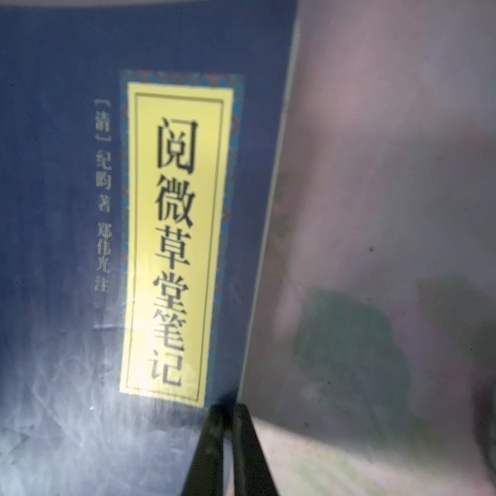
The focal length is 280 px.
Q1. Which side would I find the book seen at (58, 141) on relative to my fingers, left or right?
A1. From what I can see, left.

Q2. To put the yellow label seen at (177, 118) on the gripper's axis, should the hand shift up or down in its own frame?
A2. You'd move up.

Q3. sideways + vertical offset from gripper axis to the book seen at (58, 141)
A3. It's 50 mm left and 79 mm up in the gripper's frame.

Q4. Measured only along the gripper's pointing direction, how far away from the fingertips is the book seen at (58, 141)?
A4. 21 mm forward.

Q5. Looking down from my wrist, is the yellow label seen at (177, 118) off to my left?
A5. yes

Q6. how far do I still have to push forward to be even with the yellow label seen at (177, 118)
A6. Looks like 16 mm.

